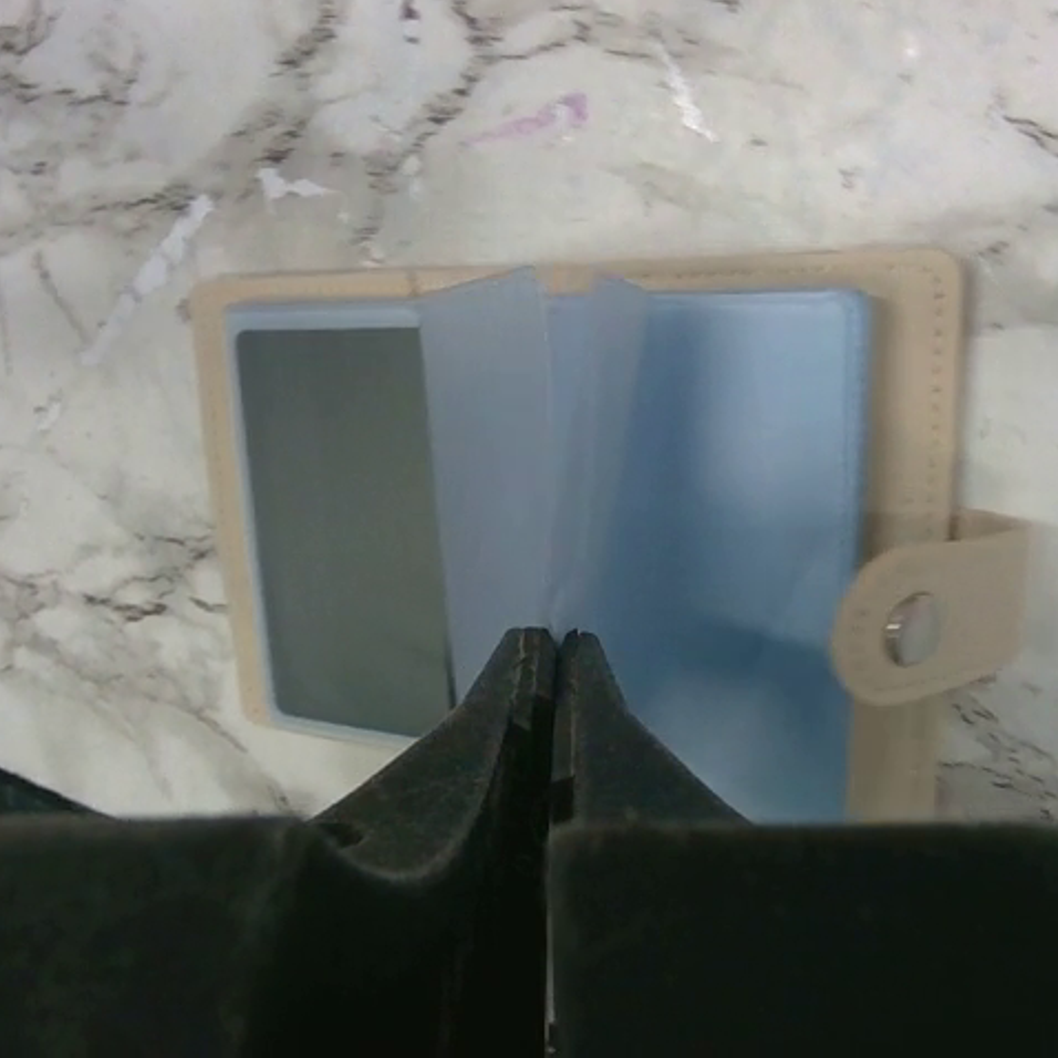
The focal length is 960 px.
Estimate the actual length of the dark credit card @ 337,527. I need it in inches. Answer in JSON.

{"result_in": 3.4}

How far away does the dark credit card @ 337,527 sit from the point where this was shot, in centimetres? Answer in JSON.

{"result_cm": 20.1}

